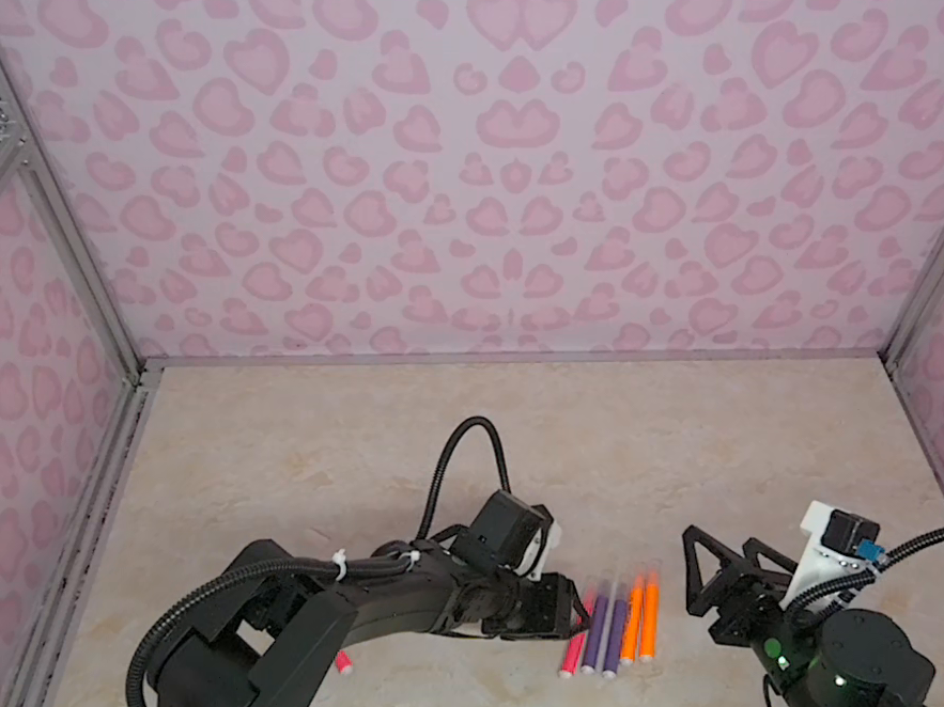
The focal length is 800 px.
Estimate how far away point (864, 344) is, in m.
1.26
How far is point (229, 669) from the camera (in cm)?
51.6
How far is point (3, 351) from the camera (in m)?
0.96
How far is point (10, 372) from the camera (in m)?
0.98
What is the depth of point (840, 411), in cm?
118.3
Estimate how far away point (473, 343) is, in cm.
124.9
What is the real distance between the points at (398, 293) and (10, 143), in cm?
50.8
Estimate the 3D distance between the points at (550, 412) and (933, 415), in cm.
57.5
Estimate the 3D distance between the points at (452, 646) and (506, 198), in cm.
57.8
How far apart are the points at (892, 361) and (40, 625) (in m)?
1.27
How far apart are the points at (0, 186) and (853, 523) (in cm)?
92.8
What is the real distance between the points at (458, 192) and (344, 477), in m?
0.41
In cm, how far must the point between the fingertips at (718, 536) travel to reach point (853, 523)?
14.3
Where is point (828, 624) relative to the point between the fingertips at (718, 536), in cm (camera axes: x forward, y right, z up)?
-18.3, 1.9, -3.6
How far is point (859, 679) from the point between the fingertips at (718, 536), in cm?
22.2
